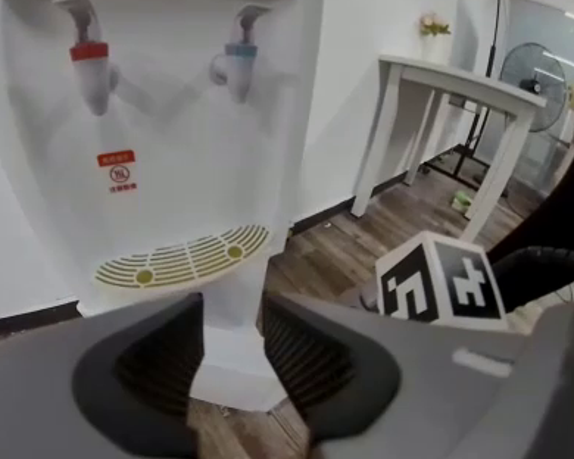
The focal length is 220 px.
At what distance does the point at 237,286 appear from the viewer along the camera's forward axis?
0.433m

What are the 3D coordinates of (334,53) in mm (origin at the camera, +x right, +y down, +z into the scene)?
(174, -525, 557)

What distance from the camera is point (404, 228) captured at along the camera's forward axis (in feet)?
3.815

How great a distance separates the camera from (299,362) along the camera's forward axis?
88 mm

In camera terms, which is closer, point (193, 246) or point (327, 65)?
point (193, 246)

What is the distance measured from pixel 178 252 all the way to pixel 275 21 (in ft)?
0.886

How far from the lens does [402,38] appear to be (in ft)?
2.412

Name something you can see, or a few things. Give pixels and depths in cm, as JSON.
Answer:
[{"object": "dispenser", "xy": [159, 34], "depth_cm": 11.2}]

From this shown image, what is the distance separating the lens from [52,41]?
0.062 m

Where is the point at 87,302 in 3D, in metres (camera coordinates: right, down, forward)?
(-0.234, 0.103, 0.203)

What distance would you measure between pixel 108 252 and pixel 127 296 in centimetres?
5.6

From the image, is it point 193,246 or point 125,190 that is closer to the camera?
point 125,190

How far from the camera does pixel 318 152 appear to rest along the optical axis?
771 millimetres

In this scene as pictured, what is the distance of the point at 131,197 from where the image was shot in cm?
18.7

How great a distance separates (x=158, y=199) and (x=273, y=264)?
0.667 meters

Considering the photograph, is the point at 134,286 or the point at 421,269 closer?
the point at 421,269

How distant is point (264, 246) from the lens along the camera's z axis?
29.5 cm

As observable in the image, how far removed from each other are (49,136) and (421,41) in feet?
4.813
